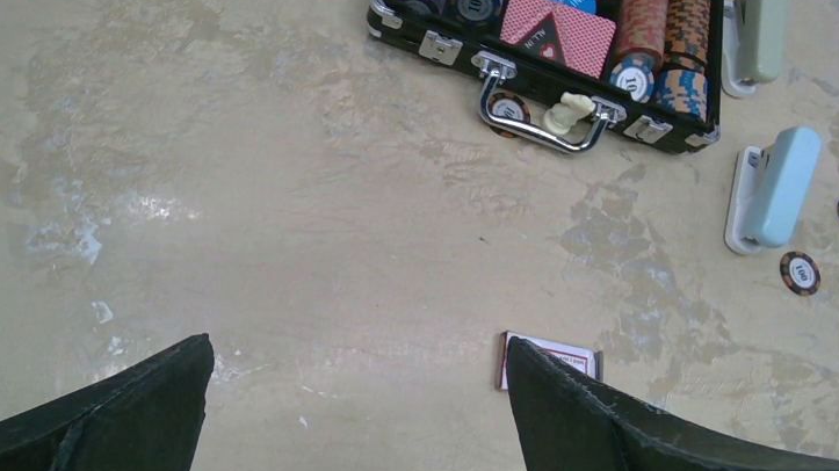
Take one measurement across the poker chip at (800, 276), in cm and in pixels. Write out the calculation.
Actual span ≈ 3.9 cm
Endpoints: (800, 252), (800, 295)
Span in the image = 295 − 252 = 43 px
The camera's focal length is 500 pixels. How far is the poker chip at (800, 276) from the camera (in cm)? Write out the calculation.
Distance = focal length × actual span / span in the image = 500 × 3.9 / 43 = 45.3 cm
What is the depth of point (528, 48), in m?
0.402
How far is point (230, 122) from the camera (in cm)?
34.9
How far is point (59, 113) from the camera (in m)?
0.323
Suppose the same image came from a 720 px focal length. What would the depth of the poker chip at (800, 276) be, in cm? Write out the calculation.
Distance = focal length × actual span / span in the image = 720 × 3.9 / 43 = 65.3 cm
